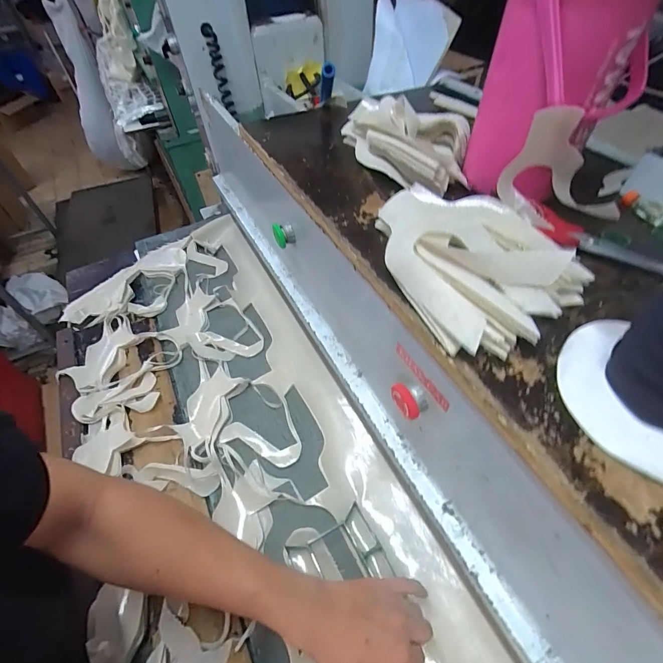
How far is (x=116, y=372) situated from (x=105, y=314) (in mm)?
195

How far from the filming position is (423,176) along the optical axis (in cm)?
40.9

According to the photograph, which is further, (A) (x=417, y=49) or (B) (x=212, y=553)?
(A) (x=417, y=49)

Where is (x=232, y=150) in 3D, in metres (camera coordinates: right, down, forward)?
(-0.247, -0.451, 0.892)

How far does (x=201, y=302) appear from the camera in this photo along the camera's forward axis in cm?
77.7

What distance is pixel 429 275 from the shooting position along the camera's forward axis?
0.985 ft

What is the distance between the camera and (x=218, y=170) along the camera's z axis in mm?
951

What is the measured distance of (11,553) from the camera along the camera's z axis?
26.1 cm

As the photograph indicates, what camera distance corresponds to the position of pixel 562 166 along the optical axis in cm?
37.3

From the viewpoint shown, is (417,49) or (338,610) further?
(417,49)

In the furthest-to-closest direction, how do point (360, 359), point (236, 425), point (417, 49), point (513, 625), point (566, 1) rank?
point (417, 49) → point (360, 359) → point (236, 425) → point (513, 625) → point (566, 1)

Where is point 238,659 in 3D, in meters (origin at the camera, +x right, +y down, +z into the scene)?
(-0.111, 0.392, 0.428)

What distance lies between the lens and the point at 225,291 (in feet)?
2.531

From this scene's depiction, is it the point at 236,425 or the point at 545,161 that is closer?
the point at 545,161

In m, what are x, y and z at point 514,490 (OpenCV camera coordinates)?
(0.250, 0.217, 0.489)

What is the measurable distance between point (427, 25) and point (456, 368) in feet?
2.773

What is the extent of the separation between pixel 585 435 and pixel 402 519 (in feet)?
1.052

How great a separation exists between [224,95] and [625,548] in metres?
1.022

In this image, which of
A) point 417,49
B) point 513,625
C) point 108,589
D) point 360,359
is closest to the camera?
point 513,625

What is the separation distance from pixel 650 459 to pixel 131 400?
0.693m

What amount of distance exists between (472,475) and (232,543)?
347 millimetres

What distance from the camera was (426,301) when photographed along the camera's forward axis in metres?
0.291

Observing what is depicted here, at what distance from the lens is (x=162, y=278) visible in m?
0.854
